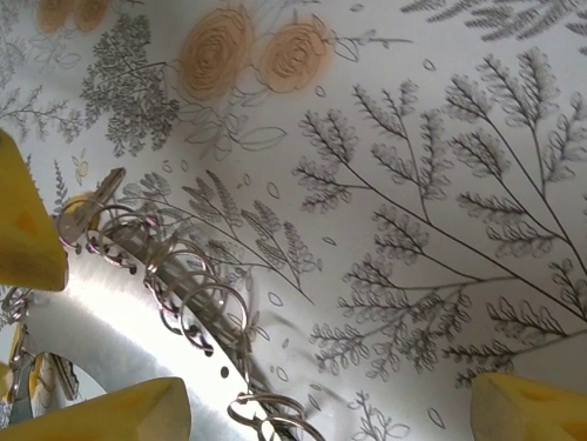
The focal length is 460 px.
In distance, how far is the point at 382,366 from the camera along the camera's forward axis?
128 mm

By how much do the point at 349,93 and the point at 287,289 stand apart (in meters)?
0.07

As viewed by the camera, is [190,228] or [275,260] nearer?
[275,260]

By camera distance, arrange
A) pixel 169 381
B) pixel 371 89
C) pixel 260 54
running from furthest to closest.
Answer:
pixel 260 54 > pixel 371 89 > pixel 169 381

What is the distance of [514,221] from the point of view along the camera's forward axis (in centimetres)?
11.3

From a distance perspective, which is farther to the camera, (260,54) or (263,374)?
(260,54)

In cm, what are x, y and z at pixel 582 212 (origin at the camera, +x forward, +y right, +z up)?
(10.4, 6.9, 0.2)

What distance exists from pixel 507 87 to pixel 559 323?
0.06m

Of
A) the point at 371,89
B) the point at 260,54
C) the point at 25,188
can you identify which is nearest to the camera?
the point at 25,188

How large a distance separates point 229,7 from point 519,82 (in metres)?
0.12

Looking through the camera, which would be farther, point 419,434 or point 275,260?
point 275,260

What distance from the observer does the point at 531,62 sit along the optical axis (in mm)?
116

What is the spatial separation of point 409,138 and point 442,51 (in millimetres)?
27

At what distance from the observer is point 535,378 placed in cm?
10.5

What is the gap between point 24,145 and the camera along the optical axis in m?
0.27

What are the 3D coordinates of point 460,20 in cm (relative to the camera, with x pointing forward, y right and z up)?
(13.0, 4.9, 5.8)

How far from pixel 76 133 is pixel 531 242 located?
218mm

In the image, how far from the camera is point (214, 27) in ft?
0.63

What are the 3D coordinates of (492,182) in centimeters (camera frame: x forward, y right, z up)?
(11.8, 5.3, 1.0)

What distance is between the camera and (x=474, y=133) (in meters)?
0.12

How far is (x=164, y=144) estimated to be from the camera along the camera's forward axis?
0.648 ft

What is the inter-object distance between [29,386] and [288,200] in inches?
6.46

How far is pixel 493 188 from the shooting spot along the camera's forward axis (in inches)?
4.62
